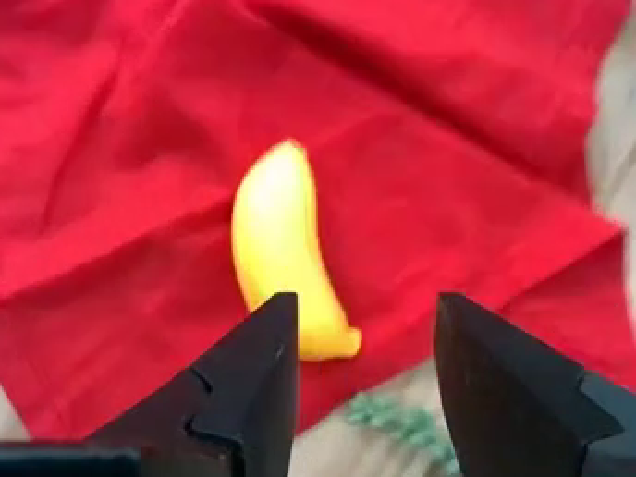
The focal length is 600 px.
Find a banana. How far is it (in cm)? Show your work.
Position in the image: (287, 243)
Edges: (255, 163), (315, 361)
Size in pixels = √((315 − 255)² + (361 − 163)²) = 207 px
Actual size ≈ 8.9 cm
Distance from the camera = focal length × actual size / size in pixels = 600 × 8.9 / 207 = 25.8 cm
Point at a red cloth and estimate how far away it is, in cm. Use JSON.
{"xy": [189, 87], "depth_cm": 26.7}
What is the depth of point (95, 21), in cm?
26.5
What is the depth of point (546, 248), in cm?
29.9
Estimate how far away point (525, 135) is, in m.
0.295
